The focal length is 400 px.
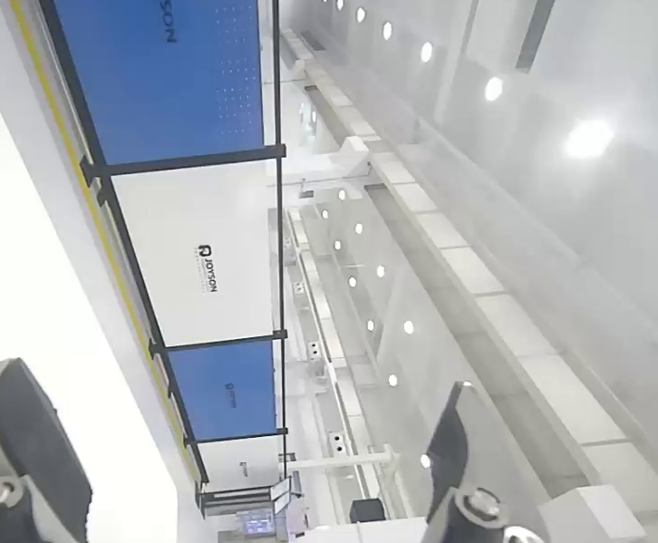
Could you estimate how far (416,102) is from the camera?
217.31 inches

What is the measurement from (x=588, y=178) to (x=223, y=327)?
3084mm

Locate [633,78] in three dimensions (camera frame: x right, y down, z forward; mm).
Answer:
(1872, -1181, 3422)

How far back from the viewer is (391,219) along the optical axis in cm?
591.8

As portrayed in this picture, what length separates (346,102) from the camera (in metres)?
6.461

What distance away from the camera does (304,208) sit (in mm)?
6571

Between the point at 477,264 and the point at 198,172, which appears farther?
the point at 477,264

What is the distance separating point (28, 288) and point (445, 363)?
4.880m

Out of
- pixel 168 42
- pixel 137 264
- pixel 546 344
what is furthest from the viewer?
pixel 546 344

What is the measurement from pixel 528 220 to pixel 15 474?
459.0 centimetres

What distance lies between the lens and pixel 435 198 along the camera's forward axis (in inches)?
211.85

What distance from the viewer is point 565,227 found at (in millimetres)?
3942

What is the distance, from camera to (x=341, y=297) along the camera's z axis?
642.2cm

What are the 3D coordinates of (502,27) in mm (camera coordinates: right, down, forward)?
(1366, -2011, 4341)

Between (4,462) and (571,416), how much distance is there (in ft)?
13.425

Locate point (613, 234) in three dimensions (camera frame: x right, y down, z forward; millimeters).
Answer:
(1982, -201, 3604)

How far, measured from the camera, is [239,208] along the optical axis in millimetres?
1781

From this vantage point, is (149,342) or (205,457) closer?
(149,342)

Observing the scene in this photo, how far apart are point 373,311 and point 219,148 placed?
15.036ft

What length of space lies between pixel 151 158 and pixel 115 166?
156 millimetres

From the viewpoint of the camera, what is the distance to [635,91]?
340.6cm

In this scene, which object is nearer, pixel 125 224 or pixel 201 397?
pixel 125 224

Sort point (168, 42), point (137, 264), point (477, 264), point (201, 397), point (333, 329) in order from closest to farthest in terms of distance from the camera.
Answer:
point (168, 42) < point (137, 264) < point (201, 397) < point (477, 264) < point (333, 329)
